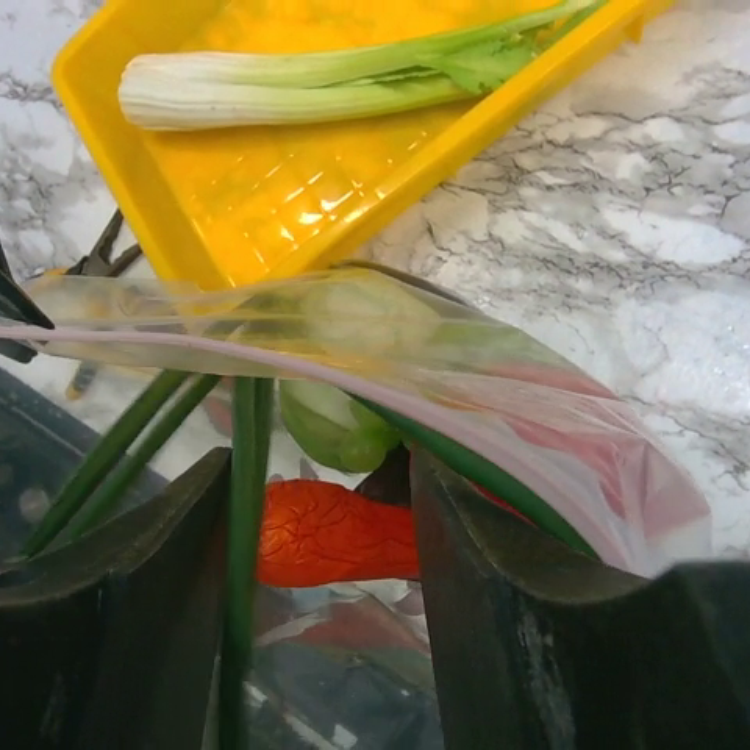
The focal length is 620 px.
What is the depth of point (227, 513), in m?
0.132
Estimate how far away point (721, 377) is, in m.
0.336
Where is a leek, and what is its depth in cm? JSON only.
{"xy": [344, 71], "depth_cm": 38.6}
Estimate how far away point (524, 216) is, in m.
0.376
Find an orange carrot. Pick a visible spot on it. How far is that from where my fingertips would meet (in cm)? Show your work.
Where the fingertips would meet: pixel (322, 459), depth ≈ 14.9 cm
Orange carrot: pixel (332, 535), depth ≈ 23.3 cm
Ahead = object depth − fingertip depth = 23.3 − 14.9 = 8.4 cm
Right of the fingertips ≈ 0.0 cm
Down from the fingertips ≈ 4.0 cm
Total distance = √(ahead² + right² + down²) = √(8.4² + 0.0² + 4.0²) = 9.3 cm
